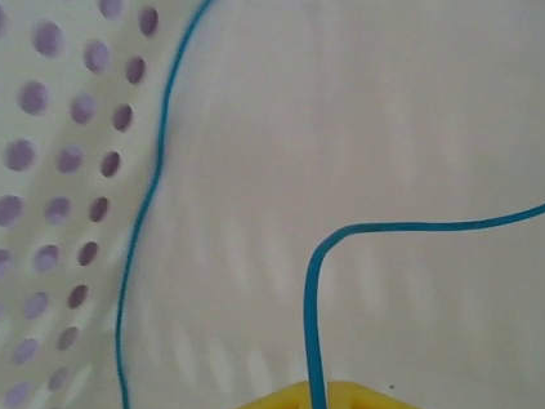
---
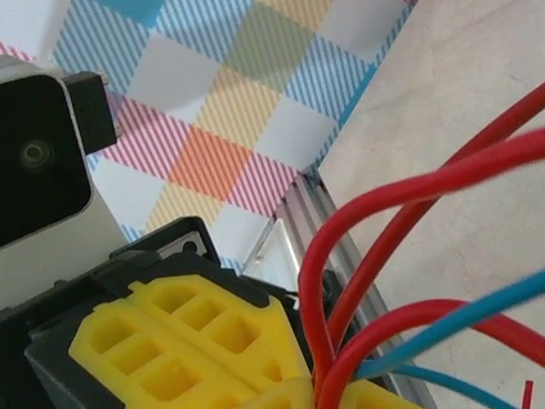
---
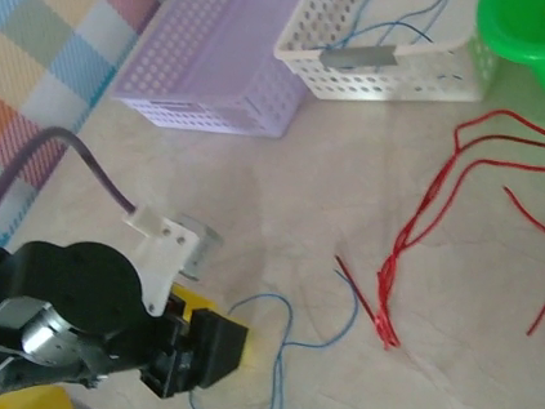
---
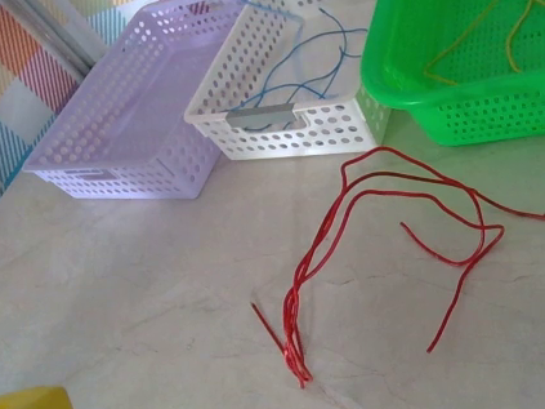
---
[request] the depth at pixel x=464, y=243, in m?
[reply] approximately 0.394 m
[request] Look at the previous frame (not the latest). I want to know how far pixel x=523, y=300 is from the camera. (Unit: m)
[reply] approximately 0.343 m
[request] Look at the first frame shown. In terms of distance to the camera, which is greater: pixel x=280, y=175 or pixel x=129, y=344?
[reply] pixel x=129, y=344
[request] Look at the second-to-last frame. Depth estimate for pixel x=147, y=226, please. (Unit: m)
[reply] approximately 0.410 m
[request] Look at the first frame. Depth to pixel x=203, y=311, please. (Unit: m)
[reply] approximately 0.173 m
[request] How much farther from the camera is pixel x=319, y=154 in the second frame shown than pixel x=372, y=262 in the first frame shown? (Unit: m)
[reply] 0.566 m
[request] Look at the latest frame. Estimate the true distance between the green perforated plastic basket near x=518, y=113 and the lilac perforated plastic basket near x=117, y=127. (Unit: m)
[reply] approximately 0.587 m
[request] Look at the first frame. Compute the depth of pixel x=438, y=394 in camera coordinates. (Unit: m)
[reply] approximately 0.142 m
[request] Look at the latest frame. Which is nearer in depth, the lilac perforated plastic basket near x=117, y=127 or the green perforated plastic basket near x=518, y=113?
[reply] the green perforated plastic basket
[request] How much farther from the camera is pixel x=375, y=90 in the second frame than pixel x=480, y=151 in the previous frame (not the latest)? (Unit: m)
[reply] 0.173 m
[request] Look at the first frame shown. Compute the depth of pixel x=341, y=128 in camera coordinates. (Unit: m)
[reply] approximately 0.152 m
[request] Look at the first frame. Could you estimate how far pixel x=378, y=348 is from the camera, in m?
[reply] approximately 0.149 m
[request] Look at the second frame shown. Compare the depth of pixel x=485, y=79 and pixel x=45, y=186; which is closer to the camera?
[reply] pixel x=45, y=186
